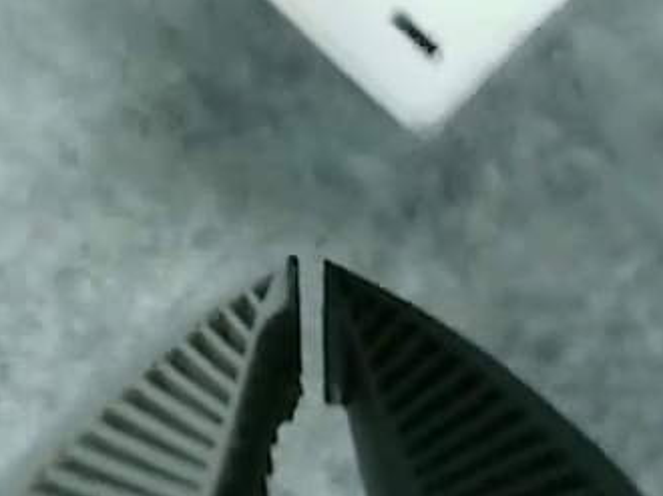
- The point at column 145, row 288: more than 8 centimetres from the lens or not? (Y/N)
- Y
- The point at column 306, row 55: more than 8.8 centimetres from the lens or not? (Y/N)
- Y
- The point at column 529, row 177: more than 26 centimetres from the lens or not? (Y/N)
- N
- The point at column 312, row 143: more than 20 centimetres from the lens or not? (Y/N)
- N
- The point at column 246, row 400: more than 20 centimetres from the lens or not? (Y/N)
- N
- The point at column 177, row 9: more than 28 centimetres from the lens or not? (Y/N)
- N
